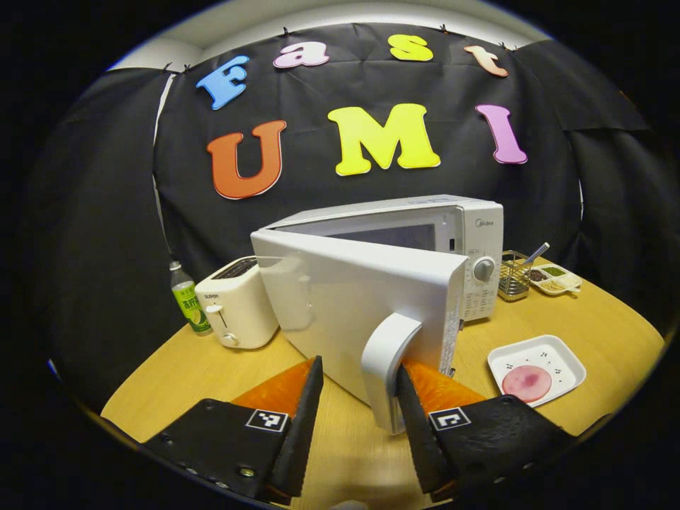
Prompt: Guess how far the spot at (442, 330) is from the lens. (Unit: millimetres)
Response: Its depth is about 106 millimetres.

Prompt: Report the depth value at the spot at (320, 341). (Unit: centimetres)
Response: Approximately 23.9 centimetres.

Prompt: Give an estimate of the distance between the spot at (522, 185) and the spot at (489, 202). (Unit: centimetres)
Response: Estimated: 53.7 centimetres.

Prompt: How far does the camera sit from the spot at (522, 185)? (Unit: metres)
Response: 0.572 metres or so.

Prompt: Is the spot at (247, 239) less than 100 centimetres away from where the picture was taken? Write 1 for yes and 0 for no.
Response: 1

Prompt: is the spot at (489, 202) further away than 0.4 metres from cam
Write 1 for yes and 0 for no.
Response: 0

